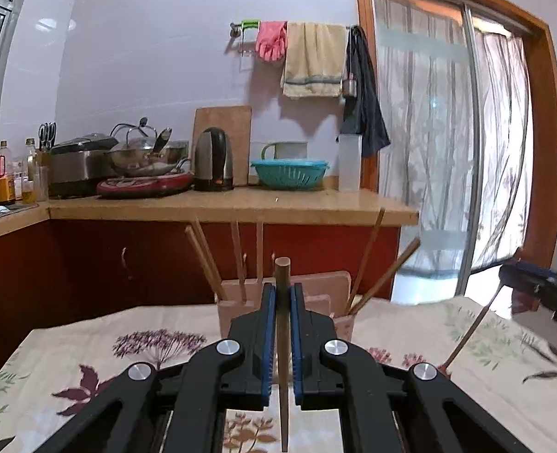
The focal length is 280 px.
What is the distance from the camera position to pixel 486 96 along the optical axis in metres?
1.305

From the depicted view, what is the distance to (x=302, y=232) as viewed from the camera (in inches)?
27.86

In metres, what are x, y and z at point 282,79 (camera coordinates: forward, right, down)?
(1.089, 0.014, -0.619)

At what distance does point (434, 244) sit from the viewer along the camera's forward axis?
1480mm

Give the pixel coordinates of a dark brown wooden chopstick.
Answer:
(282, 354)

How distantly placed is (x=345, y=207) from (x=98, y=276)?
2.522ft

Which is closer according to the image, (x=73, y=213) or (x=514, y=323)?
(x=514, y=323)

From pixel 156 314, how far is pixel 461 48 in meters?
2.016

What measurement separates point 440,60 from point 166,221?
168.1cm

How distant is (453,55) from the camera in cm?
124.9

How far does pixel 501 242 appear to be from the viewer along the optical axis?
151.7 cm

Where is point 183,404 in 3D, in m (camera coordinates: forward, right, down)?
(0.055, -0.023, 0.042)

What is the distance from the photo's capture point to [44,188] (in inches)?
32.22

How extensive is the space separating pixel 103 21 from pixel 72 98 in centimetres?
47.8

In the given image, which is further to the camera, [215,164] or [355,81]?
[355,81]

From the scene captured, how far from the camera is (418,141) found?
4.543 feet

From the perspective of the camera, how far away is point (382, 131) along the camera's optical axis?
1.108 metres

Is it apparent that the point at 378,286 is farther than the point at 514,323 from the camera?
No

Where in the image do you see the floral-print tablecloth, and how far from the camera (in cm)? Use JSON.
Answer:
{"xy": [67, 367], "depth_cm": 32.2}
